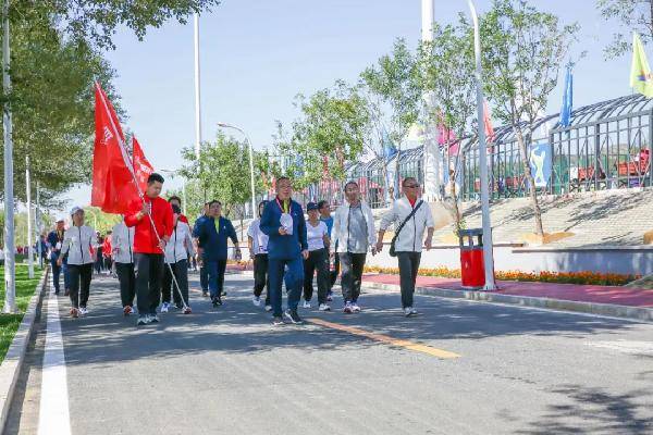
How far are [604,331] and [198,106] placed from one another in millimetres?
51299

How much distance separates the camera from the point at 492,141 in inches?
1576

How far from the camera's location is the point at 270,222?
1123 cm

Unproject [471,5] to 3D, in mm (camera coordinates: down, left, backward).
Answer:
(-4040, -2773, -17312)

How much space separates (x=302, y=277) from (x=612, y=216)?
20.5 meters

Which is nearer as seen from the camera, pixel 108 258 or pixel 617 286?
pixel 617 286

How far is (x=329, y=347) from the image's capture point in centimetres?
897

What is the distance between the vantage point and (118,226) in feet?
46.3

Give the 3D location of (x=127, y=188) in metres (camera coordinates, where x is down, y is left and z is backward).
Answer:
(-0.40, 2.72, -12.45)

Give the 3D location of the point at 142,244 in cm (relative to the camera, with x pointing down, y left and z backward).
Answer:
(35, 243, -1196)

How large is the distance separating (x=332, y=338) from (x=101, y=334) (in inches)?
128

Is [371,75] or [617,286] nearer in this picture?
[617,286]

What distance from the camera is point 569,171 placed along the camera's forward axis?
118 feet

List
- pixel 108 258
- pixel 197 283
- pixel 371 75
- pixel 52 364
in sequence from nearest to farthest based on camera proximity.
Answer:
1. pixel 52 364
2. pixel 197 283
3. pixel 371 75
4. pixel 108 258

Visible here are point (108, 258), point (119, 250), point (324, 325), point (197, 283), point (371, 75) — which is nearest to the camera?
point (324, 325)

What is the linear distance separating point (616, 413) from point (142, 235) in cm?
778

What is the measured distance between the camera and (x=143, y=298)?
11977 mm

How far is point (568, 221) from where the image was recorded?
1230 inches

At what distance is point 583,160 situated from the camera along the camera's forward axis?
35.2 meters

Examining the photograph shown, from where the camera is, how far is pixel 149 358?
8641 mm

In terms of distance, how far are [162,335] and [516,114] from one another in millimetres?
18926

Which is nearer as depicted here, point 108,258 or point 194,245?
point 194,245

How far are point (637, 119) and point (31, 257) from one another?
25470mm
